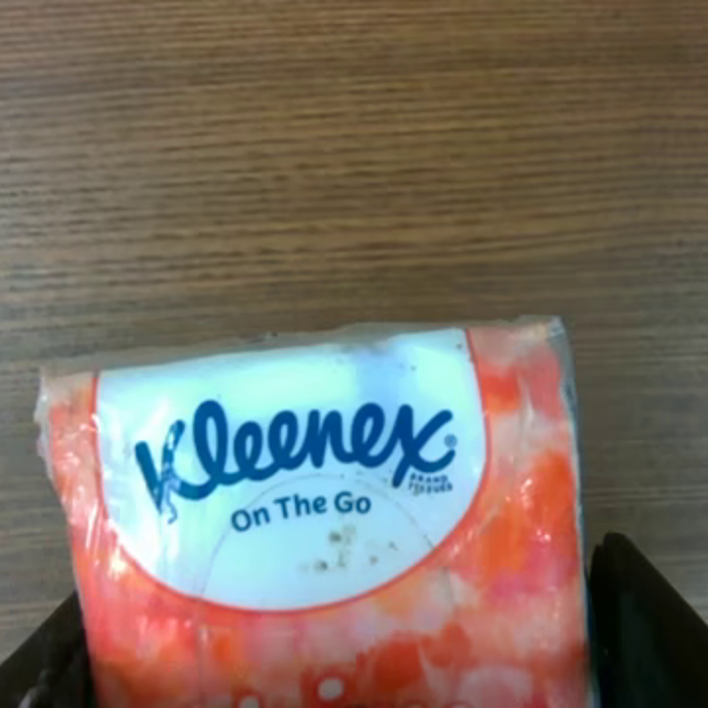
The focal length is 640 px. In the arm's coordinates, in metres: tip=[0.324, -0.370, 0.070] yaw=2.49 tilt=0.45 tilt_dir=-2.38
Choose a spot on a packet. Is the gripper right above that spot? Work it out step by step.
Packet: pixel (315, 482)
Spot straight below the gripper: (382, 581)
Error right in the image ≈ -0.009 m
Error up in the image ≈ 0.021 m
Image right, in the arm's axes = (cos(yaw), sin(yaw)) = (cos(2.49), sin(2.49)) = (-0.795, 0.606)
Image up, in the arm's axes = (-sin(yaw), cos(yaw)) = (-0.606, -0.795)
Move = error right · image right + error up · image up = -0.009 · (-0.795, 0.606) + 0.021 · (-0.606, -0.795) = (-0.006, -0.022) m
Goal = tip + move = (0.324, -0.370) + (-0.006, -0.022) = (0.318, -0.392) m
Length of the move = √((-0.006)² + (-0.022)²) = 0.023 m
Lined up (within 0.02 m)? 0.023 ≥ 0.02, so no
